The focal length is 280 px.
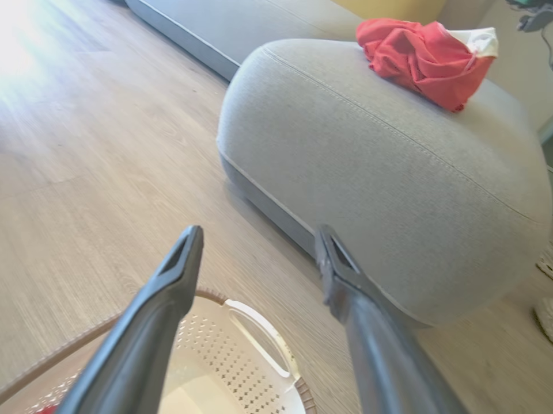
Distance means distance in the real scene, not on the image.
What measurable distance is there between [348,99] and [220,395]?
0.461 metres

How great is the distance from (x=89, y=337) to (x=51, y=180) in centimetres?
43.4

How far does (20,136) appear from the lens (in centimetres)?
58.8

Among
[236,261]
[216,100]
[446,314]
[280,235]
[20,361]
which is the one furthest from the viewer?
[216,100]

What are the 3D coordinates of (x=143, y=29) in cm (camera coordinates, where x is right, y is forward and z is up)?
(-60.9, 122.3, 81.3)

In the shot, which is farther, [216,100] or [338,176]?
[216,100]

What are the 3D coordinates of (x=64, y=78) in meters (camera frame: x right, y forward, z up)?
(-0.624, 0.783, 0.379)

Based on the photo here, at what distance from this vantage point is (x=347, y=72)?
0.446 m

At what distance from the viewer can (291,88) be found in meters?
0.453

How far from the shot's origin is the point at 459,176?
369 mm

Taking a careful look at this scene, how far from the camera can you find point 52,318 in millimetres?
392

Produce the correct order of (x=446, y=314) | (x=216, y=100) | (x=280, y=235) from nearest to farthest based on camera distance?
(x=446, y=314) → (x=280, y=235) → (x=216, y=100)

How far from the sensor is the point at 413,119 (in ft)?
1.320

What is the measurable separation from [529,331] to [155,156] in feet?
3.387

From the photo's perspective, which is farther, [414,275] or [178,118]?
[178,118]

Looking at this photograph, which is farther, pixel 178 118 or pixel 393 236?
pixel 178 118

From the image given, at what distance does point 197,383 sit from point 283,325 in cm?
17.1

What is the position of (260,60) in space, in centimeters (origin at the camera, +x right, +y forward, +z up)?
(-2.9, 48.0, 25.5)

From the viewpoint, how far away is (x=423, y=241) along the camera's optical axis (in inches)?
15.88

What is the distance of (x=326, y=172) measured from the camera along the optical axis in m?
0.457

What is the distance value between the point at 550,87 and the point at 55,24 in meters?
2.047

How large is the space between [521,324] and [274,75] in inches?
33.32

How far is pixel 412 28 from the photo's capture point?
0.425m
